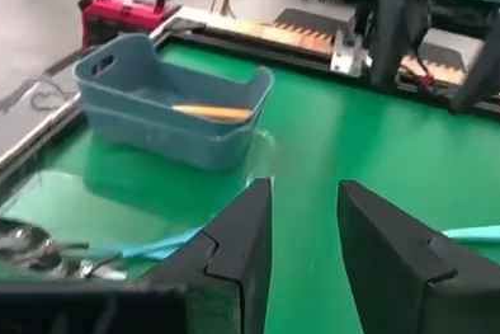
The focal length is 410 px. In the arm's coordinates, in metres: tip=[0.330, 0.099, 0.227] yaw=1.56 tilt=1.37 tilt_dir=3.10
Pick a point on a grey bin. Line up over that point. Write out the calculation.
Grey bin: pixel (177, 114)
Where the gripper would land: below the picture
Error right in the picture ≈ -0.081 m
Error up in the picture ≈ 0.263 m
Picture right, in the arm's axes = (cos(yaw), sin(yaw)) = (cos(1.56), sin(1.56)) = (0.011, 1.000)
Picture up, in the arm's axes = (-sin(yaw), cos(yaw)) = (-1.000, 0.011)
Move = error right · picture right + error up · picture up = -0.081 · (0.011, 1.000) + 0.263 · (-1.000, 0.011) = (-0.264, -0.078) m
Target = tip + move = (0.330, 0.099) + (-0.264, -0.078) = (0.066, 0.021) m
Distance to move = √((-0.264)² + (-0.078)²) = 0.275 m
Lined up before moving (within 0.02 m)? 0.275 ≥ 0.02, so no
